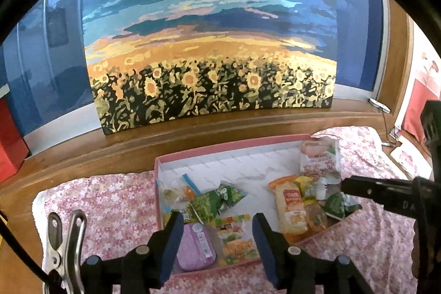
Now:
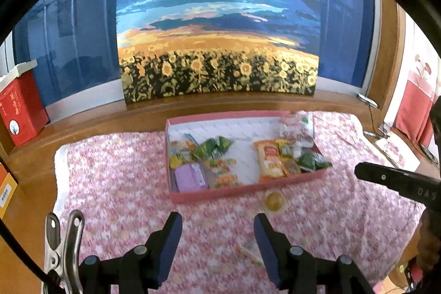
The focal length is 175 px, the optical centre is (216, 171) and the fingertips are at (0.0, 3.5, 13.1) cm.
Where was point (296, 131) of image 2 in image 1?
[321, 165]
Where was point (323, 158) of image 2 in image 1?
[352, 200]
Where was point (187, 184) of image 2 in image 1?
[189, 255]
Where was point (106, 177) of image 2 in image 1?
[90, 237]
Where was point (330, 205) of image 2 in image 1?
[356, 255]
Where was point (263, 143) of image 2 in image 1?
[281, 185]
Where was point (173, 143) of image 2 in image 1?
[166, 193]
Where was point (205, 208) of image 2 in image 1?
[214, 282]
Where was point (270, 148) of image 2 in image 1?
[291, 192]
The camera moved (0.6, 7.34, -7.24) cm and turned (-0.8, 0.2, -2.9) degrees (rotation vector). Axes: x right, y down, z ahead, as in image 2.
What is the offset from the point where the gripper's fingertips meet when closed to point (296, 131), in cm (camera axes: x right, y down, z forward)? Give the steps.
Match in image 1: (321, 165)
Lens distortion: too large to triangulate
Estimated depth ≈ 30.9 cm
Right of the camera ≈ 15.6 cm
Down from the camera ≈ -7.7 cm
Offset = (right, down, depth) - fingertips = (15.6, -7.7, 30.9) - (0.0, 3.5, 13.1) = (15.6, -11.2, 17.8) cm
Between the fingers? no
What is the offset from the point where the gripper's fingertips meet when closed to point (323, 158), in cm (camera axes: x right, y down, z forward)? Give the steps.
Match in image 1: (352, 200)
Lens distortion: too large to triangulate
Estimated depth ≈ 27.5 cm
Right of the camera ≈ 19.5 cm
Down from the camera ≈ -2.2 cm
Offset = (right, down, depth) - fingertips = (19.5, -2.2, 27.5) - (0.0, 3.5, 13.1) = (19.5, -5.7, 14.4) cm
Between the fingers? no
